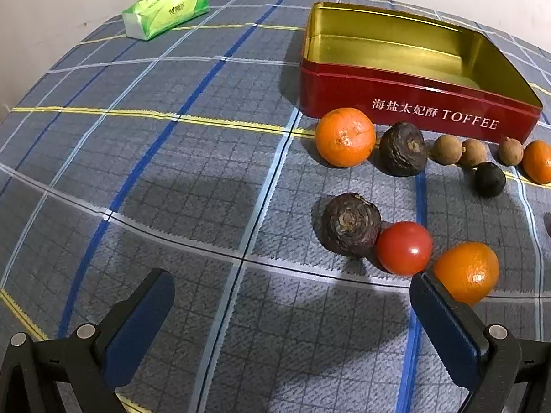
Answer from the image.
If the red tomato @ <405, 243> drifted to the left in the image and the green tissue pack didn't move, would the two get closer horizontally? Answer: yes
If you moved each item into the custom-cut foam slot meant for the other, which would drop in easily, the green tissue pack or the dark fruit @ <352, 221>? Answer: the dark fruit
If the orange @ <466, 268> gets towed away from the middle of the image, which side goes first, left or right? Answer: right
Which of the dark fruit @ <352, 221> or the green tissue pack would leave less free room in a box after being packed? Answer: the green tissue pack
Moving a pointer leftward across the image, is the dark fruit @ <352, 221> reached after the orange @ <466, 268>? Answer: yes
To slide the green tissue pack toward the centre of the photo, which side of it should you push on, left or right? Answer: left
